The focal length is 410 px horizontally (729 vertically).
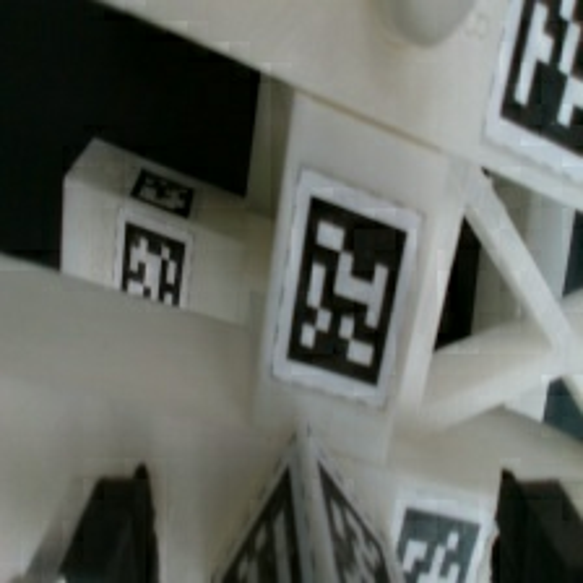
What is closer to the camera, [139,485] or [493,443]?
[139,485]

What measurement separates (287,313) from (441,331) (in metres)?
0.142

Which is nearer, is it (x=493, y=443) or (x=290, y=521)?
(x=290, y=521)

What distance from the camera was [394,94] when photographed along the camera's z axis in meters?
0.069

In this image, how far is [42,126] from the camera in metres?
0.159

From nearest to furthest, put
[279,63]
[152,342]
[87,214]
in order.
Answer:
[279,63] → [152,342] → [87,214]

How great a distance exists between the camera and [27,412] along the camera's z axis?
0.232 ft

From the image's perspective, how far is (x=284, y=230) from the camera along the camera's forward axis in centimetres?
7.2

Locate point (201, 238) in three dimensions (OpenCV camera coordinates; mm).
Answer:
(-32, -9, 139)

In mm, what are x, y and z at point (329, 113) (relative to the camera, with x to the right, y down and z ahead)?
(6, -16, 68)

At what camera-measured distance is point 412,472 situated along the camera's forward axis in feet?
0.286

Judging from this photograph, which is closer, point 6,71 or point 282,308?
point 282,308

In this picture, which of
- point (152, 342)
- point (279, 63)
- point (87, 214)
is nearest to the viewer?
point (279, 63)

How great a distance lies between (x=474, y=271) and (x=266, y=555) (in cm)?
15.7

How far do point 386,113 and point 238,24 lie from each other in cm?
2.6

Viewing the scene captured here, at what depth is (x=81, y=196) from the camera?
132 millimetres

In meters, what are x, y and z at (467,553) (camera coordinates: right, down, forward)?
(0.039, 0.034, 0.093)

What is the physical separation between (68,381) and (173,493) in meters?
0.022

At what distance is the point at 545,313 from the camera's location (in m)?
0.093

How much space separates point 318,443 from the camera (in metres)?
0.080

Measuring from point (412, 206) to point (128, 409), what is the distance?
5.5 cm

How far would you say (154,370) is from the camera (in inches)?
3.18

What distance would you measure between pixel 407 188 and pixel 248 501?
0.147ft
